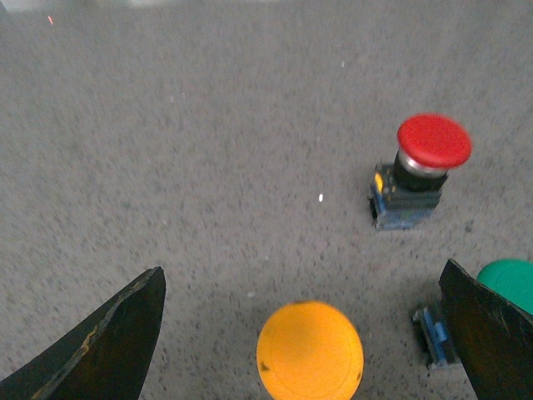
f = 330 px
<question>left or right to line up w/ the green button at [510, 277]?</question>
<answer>right</answer>
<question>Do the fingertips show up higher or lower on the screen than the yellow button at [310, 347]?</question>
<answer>higher</answer>
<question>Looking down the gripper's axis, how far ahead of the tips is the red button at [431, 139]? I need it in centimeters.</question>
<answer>8.9 centimeters</answer>
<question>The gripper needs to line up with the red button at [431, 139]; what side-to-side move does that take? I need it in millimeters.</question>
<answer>78 millimeters to the right</answer>
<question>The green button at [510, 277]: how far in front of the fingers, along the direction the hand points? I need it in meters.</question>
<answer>0.024 meters</answer>
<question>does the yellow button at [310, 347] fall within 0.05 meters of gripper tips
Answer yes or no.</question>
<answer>yes</answer>
